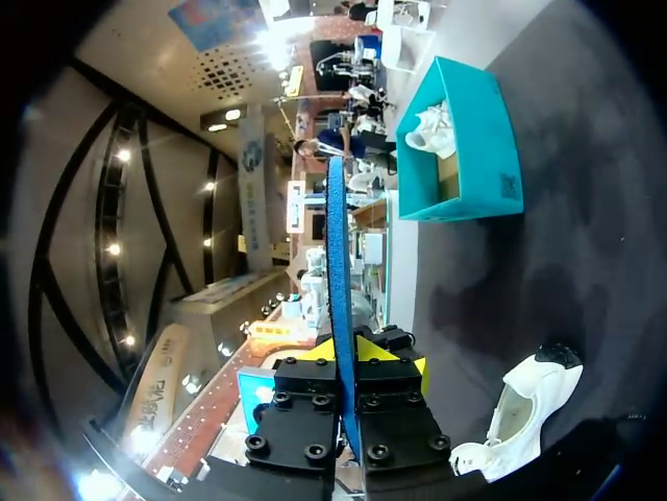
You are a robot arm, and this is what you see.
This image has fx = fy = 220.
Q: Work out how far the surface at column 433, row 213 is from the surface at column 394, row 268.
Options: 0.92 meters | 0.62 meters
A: 0.92 meters
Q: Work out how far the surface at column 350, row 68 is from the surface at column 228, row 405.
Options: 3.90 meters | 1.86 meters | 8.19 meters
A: 8.19 meters
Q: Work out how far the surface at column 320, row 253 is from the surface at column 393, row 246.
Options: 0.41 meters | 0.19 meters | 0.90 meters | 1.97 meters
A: 0.90 meters
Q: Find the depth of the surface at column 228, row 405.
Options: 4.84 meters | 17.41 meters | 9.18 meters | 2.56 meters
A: 2.56 meters
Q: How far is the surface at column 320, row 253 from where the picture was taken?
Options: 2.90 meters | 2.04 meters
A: 2.04 meters
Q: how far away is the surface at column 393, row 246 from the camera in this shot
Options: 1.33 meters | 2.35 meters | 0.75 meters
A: 1.33 meters
